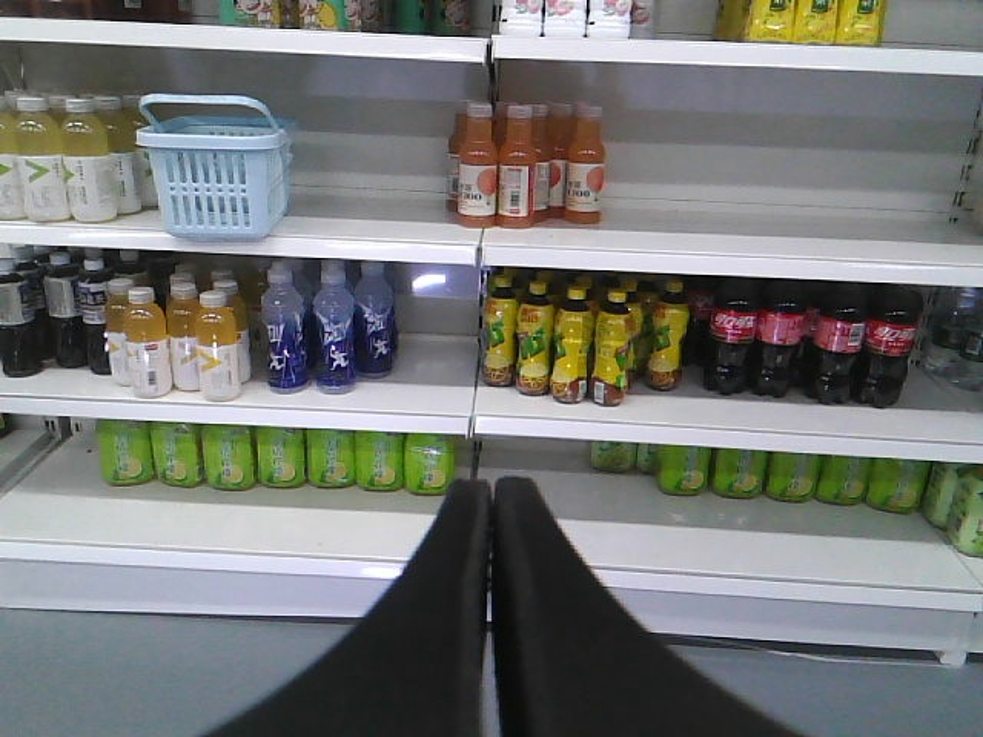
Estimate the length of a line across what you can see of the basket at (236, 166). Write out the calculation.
Actual size ≈ 20.9 cm
Endpoints: (151, 166), (289, 166)
Size in the image = 289 - 151 = 138 px
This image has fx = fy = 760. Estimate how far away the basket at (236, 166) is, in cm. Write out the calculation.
Depth = focal length · actual size / size in the image = 760 · 20.9 / 138 = 115.1 cm
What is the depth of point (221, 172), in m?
1.106
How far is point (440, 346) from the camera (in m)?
1.421
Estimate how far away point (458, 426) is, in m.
1.172
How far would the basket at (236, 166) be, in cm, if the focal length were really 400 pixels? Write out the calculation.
Depth = focal length · actual size / size in the image = 400 · 20.9 / 138 = 60.6 cm
